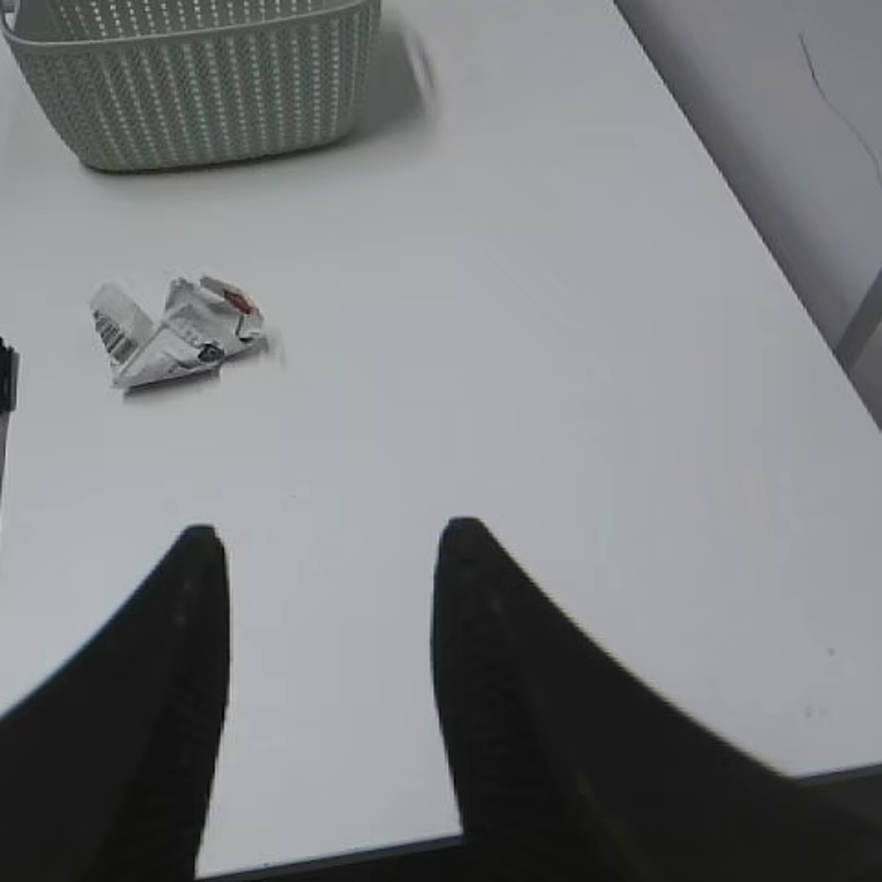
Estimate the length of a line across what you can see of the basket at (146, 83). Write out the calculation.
Physical span ≈ 17.9 cm
Edge pixels: (30, 85), (364, 85)
Span in the image = 364 - 30 = 334 px
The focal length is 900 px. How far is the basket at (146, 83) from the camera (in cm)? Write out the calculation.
Depth = focal length · physical span / span in the image = 900 · 17.9 / 334 = 48.2 cm
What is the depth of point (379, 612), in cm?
35.6
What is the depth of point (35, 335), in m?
0.456
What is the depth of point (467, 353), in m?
0.432
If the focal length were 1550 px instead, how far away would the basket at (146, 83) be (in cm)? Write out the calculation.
Depth = focal length · physical span / span in the image = 1550 · 17.9 / 334 = 83.1 cm
